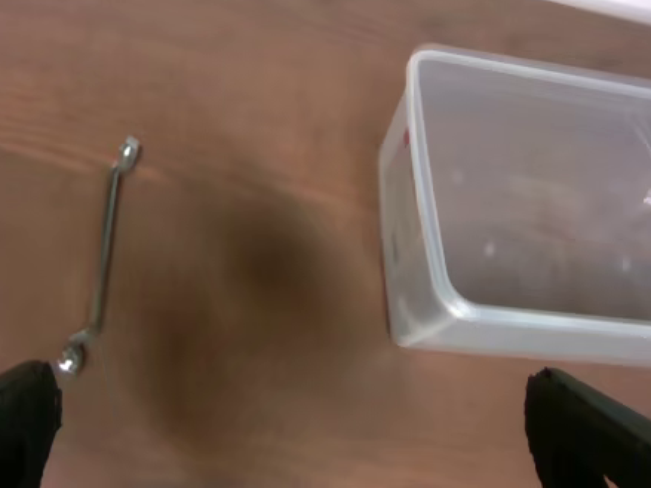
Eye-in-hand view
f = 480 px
Which sideways direction, left or right, would bring the gripper nearer to the wrench seen at (71, 361) as the camera sees it?
left
If I flick the wrench seen at (71, 361) sideways toward whichever left-or-right border of the image is closest, does it go right or left?
left
